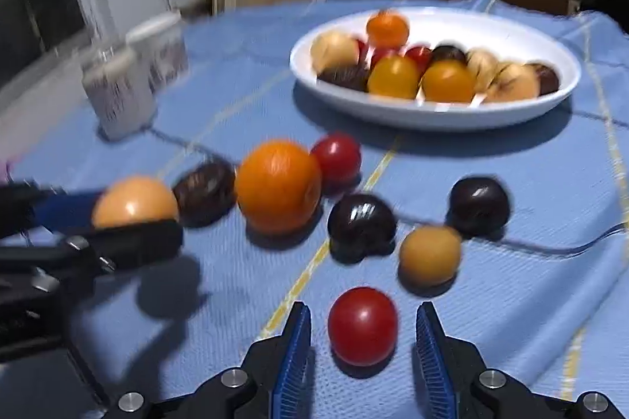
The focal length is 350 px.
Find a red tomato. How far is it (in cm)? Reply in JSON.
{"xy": [362, 314], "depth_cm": 11.6}
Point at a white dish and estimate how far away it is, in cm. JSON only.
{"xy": [433, 27], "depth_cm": 35.4}
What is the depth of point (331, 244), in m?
0.18
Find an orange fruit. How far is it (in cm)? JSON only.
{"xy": [279, 180], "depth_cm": 16.0}
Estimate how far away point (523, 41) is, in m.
0.31
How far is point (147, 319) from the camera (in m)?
0.16
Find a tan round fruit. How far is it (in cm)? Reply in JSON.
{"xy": [433, 249], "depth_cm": 14.6}
